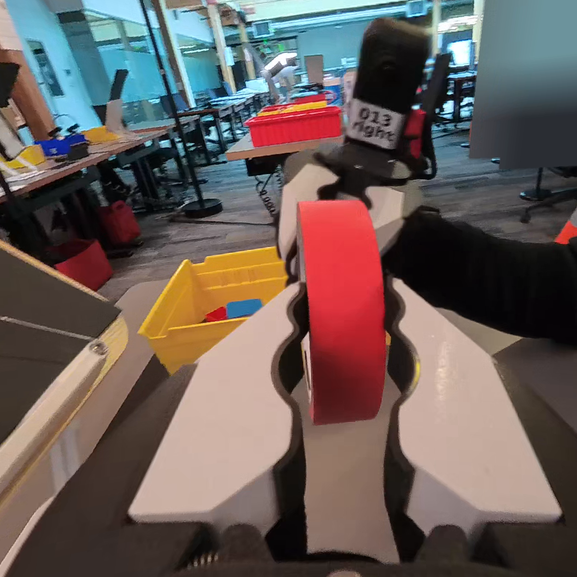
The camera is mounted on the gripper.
Question: For this image, determine the depth of point (248, 270).
1) 65.9cm
2) 112.0cm
Answer: 1)

Question: From where the camera sits, does point (565, 326) lie nearer than point (132, 470)?
1) No
2) Yes
Answer: 1)

Question: Please determine how far apart point (61, 165) and point (474, 543) are.
1) 307.7cm
2) 154.4cm
Answer: 1)

Question: In terms of distance from the camera, by what margin does point (61, 165) exceed point (474, 543)?
1) 459.7cm
2) 797.1cm
3) 265.1cm
4) 1382.2cm
Answer: 3)

